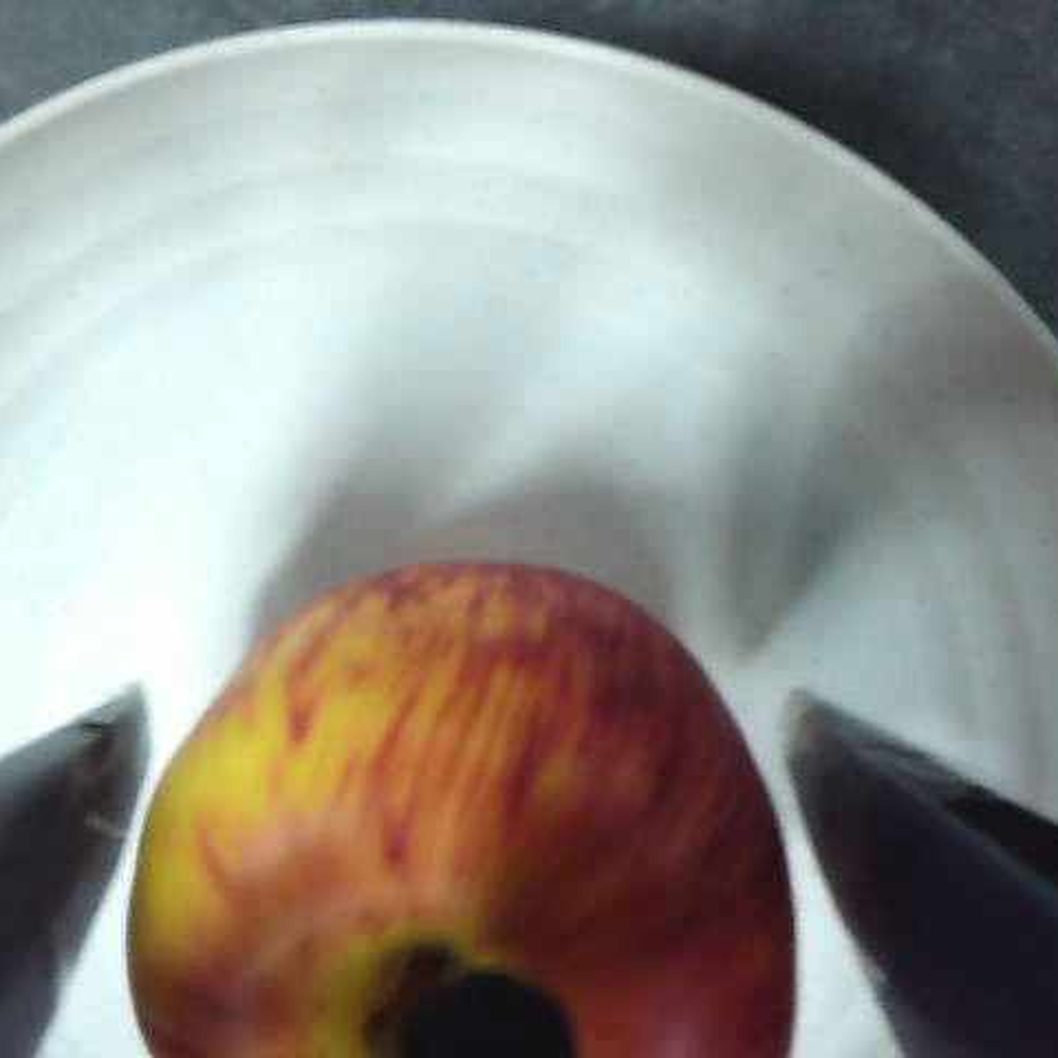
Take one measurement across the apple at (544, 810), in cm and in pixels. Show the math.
Real size ≈ 5.9 cm
Opposite edges: (150, 810), (772, 810)
Apparent size = 772 - 150 = 622 px
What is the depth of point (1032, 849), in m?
0.092
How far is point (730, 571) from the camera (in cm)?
14.4
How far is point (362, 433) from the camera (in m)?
0.143
